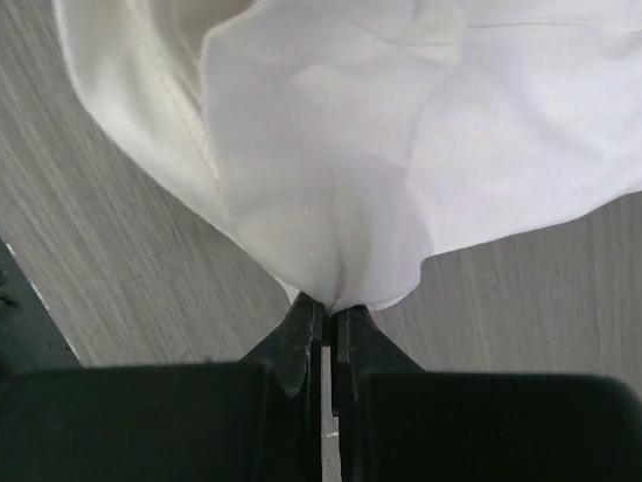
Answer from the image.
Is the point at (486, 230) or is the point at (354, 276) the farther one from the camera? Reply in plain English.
It's the point at (486, 230).
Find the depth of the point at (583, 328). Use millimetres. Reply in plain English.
Roughly 289 mm.
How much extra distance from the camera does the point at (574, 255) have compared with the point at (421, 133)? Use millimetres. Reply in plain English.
My estimate is 83 mm.
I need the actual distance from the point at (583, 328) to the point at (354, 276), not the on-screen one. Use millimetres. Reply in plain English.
236 mm
